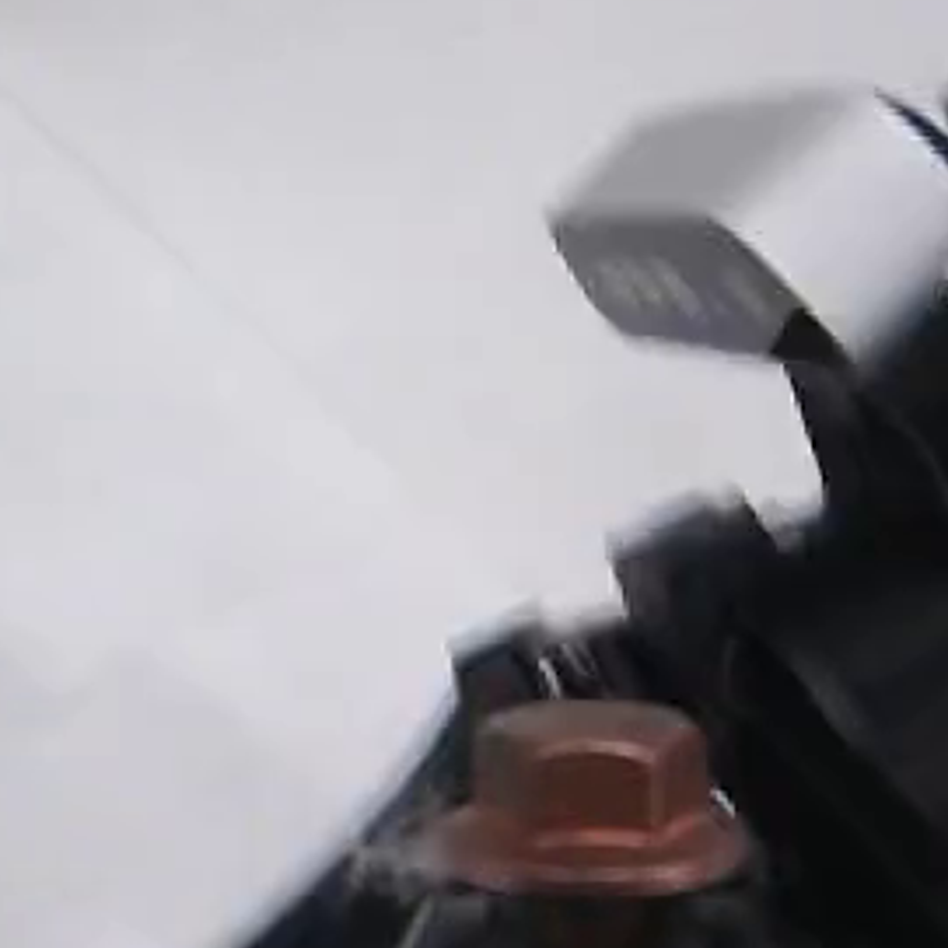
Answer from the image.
the copper flanged bolt at (592,792) width across = 1.6 cm
the copper flanged bolt at (592,792) z-depth = 11.0 cm
